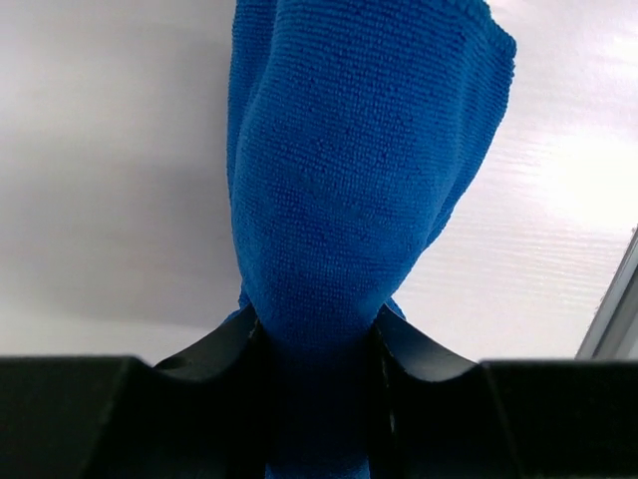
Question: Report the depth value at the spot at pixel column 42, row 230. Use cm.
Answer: It's 17 cm away.

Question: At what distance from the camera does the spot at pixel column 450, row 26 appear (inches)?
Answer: Roughly 3 in.

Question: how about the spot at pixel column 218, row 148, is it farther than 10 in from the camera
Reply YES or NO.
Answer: NO

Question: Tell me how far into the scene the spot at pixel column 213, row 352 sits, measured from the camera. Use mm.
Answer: Looks like 77 mm.

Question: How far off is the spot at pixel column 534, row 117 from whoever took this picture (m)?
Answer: I'd say 0.19 m.

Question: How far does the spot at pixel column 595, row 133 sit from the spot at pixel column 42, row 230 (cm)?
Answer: It's about 27 cm.

